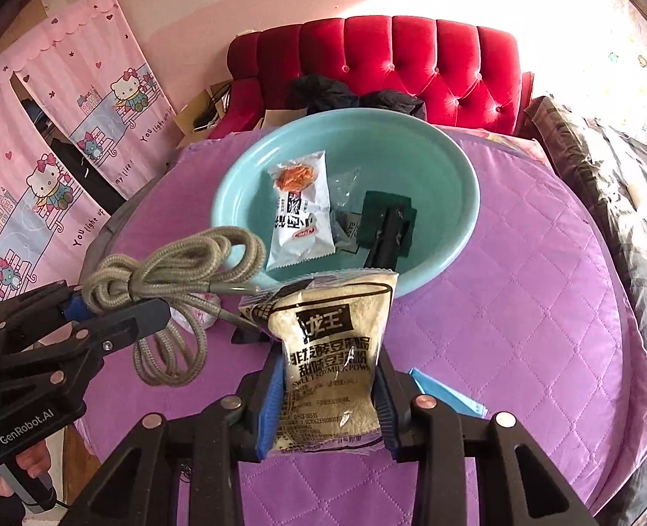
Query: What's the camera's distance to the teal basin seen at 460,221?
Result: approximately 8.0 inches
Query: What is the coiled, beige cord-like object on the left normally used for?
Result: Tying or securing things
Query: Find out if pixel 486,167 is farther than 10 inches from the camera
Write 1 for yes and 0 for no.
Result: 1
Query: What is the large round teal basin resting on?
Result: A purple quilted surface
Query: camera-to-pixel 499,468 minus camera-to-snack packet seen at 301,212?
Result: approximately -9.3 inches
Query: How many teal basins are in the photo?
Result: There is one teal basin.
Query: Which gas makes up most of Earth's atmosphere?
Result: Nitrogen makes up most of Earth's atmosphere.
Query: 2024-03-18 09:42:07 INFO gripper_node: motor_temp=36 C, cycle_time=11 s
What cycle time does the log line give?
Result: The log line gives a cycle time of 11 s.
